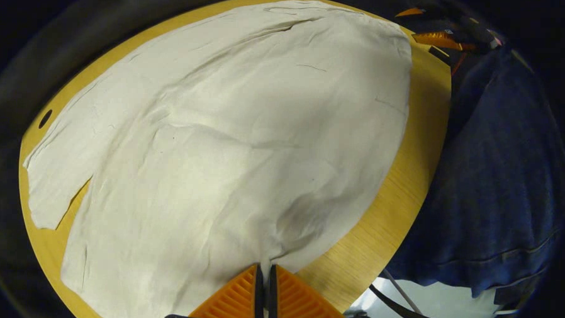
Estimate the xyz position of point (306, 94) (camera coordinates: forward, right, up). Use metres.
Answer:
(0.194, 0.025, 0.075)

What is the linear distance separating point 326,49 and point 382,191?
0.22 m

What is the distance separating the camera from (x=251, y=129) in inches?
6.74

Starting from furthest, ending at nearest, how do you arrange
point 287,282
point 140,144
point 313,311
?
point 140,144
point 287,282
point 313,311

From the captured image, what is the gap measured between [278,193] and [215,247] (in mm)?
66

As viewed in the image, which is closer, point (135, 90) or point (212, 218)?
point (212, 218)

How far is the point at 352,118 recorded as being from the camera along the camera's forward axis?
0.19 meters

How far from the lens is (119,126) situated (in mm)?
167

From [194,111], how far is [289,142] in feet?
0.32

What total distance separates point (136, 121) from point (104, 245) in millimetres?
146

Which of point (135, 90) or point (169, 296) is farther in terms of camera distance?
point (135, 90)

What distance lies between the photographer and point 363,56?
0.24m

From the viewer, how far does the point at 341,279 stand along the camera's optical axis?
12.6cm

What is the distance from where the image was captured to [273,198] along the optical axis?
0.472 feet

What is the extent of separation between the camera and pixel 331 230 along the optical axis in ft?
0.46

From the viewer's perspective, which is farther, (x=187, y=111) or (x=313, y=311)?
(x=187, y=111)

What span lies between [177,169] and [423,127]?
26.4 cm

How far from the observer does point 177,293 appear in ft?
0.35

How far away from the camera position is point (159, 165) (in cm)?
15.0

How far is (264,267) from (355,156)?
0.412 feet

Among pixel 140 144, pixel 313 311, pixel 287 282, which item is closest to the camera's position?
pixel 313 311

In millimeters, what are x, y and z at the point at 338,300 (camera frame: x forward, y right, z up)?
(118, 48, -124)

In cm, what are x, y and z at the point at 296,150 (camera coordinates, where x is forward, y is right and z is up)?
(16.3, 1.1, 0.8)
